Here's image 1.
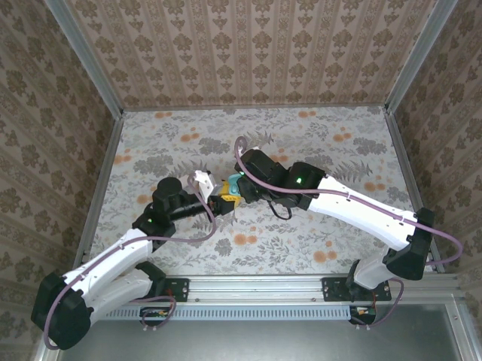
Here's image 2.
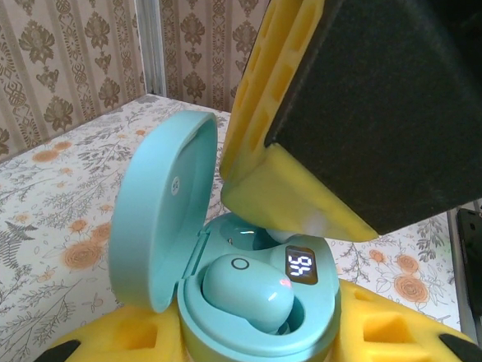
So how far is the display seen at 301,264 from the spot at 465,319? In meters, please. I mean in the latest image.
0.374

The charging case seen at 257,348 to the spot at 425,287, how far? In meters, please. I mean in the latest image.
0.398

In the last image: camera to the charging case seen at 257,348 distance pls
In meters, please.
0.061

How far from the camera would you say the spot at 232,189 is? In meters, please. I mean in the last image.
0.081

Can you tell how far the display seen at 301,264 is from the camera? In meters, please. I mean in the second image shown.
0.085

